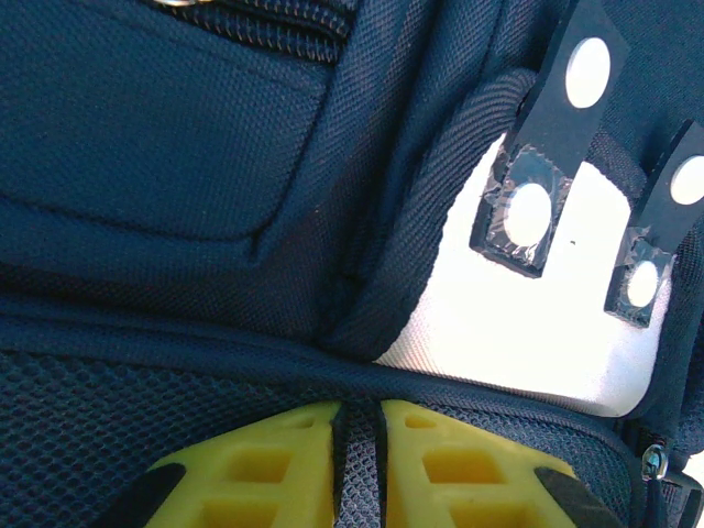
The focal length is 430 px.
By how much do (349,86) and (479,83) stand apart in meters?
0.029

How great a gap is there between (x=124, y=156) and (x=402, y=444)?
0.210ft

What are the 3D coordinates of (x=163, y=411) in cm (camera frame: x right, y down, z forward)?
(-3.3, 2.6, 7.5)

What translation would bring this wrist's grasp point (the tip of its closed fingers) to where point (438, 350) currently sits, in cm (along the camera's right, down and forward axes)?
(1.8, -1.5, 0.1)

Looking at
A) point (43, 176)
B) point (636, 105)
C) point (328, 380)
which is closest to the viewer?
point (43, 176)

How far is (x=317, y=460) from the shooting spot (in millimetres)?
65

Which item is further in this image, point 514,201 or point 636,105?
point 636,105

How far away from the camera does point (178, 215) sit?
0.073 m

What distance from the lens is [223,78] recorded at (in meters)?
0.070

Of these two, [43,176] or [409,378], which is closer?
[43,176]

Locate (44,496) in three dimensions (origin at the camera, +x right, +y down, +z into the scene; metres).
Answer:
(-0.050, 0.038, 0.069)

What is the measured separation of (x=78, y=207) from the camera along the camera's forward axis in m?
0.066

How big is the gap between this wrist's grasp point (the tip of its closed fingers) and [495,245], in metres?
0.048

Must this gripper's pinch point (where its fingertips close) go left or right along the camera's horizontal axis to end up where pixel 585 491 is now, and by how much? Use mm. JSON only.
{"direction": "right", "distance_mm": 30}

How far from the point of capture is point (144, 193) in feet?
0.229

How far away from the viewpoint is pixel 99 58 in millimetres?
63

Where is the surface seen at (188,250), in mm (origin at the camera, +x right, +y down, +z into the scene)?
(-28, -2, 74)

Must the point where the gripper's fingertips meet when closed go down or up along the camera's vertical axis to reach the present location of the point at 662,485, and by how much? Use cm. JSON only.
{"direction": "down", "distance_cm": 4.1}

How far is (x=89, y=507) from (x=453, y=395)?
0.072 metres

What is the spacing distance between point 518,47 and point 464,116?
23 millimetres

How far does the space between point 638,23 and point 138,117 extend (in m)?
0.126

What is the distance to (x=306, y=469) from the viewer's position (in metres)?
0.063

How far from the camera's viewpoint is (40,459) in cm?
6.8

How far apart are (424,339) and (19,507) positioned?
7.6cm

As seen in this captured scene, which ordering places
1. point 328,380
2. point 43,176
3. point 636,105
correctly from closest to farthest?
point 43,176, point 328,380, point 636,105

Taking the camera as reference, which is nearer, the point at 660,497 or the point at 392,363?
the point at 392,363

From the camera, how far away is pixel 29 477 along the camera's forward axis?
6.7 cm
